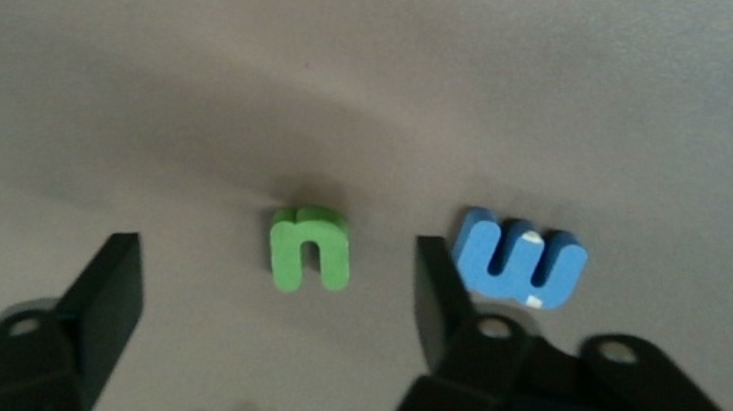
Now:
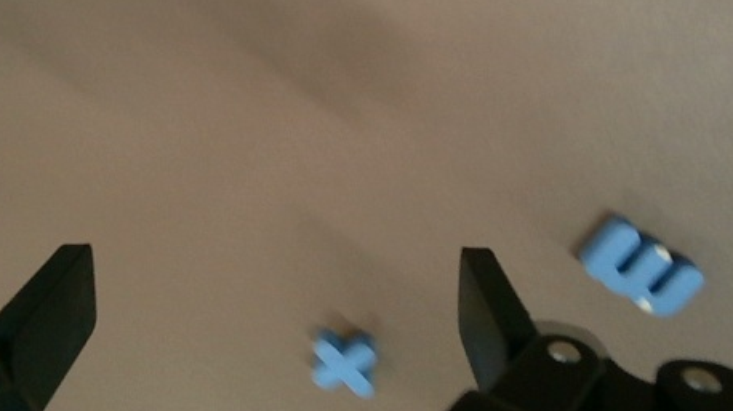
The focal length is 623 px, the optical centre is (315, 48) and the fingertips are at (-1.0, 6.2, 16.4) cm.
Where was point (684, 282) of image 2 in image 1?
[565, 263]
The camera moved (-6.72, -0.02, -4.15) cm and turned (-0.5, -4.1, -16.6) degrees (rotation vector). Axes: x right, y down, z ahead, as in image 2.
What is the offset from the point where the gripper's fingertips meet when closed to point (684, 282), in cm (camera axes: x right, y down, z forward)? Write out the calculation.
Same point in image 1: (565, 263)
Lens distortion: small
Corrected for the turn = (565, 263) rotated by (0.5, 4.1, 16.6) degrees = (543, 333)
Disparity in x = 543 − 684 = -141 px
Pixels from centre = 543 − 315 = 228 px
Depth = (focal length × move right − pixels from centre × move ahead) / disparity = (623 × (-6.72) − 228 × (-4.15)) / (-141) = (-4186.56 − (-946.2)) / (-141) = -3240.36 / (-141) = 23.0 cm
Right of the camera ≈ 13.8 cm
Down from the camera ≈ 8.8 cm
Offset = (right, down, depth) − fingertips = (13.8, 8.8, 23.0) − (-1.0, 6.2, 16.4) = (14.8, 2.6, 6.6) cm
Would the fingertips close on that exact spot? no
